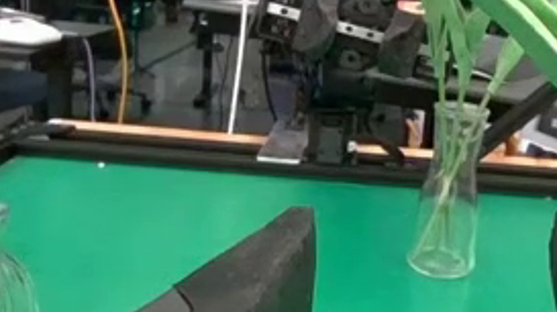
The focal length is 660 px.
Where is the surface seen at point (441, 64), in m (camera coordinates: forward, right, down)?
(0.521, 0.133, -0.074)

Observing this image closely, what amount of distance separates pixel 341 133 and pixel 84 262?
1.071 ft

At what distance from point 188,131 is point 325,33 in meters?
0.360

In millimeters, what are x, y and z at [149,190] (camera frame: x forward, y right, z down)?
(730, -132, 35)

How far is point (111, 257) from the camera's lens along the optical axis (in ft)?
1.913

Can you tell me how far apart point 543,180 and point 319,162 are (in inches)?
11.27

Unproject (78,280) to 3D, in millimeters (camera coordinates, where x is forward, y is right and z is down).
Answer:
(544, -151, 95)

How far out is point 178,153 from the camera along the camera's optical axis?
828mm

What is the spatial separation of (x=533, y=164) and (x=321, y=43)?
15.78 inches

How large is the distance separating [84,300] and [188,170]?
0.302 metres

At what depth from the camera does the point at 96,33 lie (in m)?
2.507

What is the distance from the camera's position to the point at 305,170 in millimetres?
784

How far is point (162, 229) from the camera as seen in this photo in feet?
2.098

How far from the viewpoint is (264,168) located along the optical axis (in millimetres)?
797

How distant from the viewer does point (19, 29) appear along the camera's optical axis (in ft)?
7.290

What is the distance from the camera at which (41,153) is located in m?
0.822

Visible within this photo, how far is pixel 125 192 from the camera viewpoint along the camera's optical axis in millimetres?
721
